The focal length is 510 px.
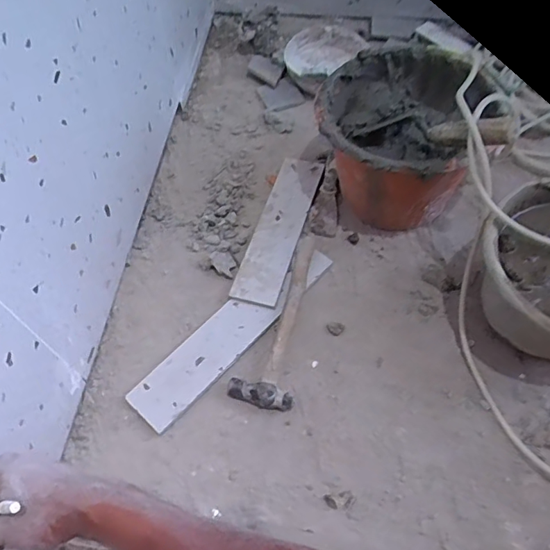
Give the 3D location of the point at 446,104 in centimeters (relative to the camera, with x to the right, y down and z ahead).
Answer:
(26.2, -26.1, 77.9)

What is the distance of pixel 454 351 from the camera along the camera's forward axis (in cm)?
77.4

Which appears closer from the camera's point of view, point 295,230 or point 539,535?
point 539,535

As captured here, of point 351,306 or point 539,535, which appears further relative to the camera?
point 351,306

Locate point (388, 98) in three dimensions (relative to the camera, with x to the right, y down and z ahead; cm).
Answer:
(18.9, -29.4, 84.6)

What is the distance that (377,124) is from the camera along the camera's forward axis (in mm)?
796

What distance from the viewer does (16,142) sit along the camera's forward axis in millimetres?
530

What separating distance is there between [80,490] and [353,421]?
0.402 metres

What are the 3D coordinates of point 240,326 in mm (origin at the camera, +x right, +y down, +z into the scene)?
(-53, 79, 790)

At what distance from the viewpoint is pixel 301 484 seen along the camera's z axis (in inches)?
26.48

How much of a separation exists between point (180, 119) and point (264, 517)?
77.0cm

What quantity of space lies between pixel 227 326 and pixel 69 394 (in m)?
0.242

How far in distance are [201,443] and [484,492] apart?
38.1 cm

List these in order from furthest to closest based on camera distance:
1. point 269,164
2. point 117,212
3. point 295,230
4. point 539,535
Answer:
point 269,164 → point 295,230 → point 117,212 → point 539,535

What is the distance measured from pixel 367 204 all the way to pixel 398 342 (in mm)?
234

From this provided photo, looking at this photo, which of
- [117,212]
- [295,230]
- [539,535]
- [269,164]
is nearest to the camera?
[539,535]

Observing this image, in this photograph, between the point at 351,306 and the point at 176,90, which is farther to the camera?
the point at 176,90

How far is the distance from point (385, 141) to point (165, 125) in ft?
1.450

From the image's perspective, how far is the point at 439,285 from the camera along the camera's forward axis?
81.3cm

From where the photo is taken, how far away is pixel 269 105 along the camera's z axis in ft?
3.502

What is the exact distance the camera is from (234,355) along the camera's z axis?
2.528 ft

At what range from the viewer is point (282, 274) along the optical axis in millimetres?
829

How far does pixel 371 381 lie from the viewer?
73.5cm
